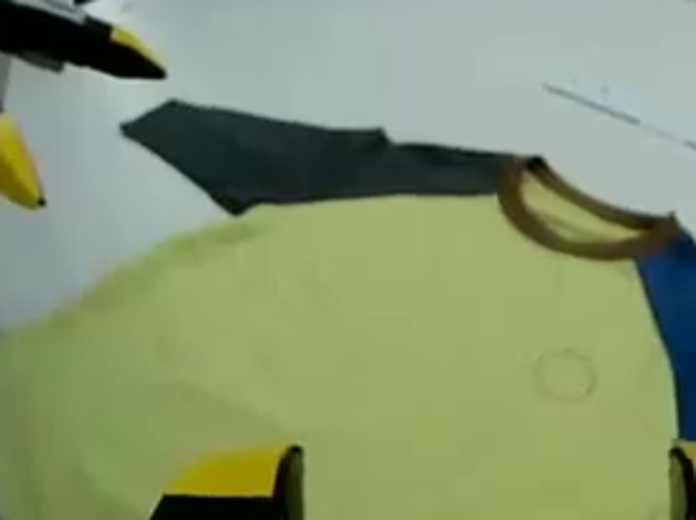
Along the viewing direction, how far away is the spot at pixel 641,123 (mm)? Approx. 451 mm.
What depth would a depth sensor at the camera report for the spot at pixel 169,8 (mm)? Approx. 1158 mm.
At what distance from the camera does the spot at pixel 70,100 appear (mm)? Approx. 742 mm.
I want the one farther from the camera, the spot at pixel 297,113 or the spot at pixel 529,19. The spot at pixel 529,19.
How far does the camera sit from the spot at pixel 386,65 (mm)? Approx. 639 mm.
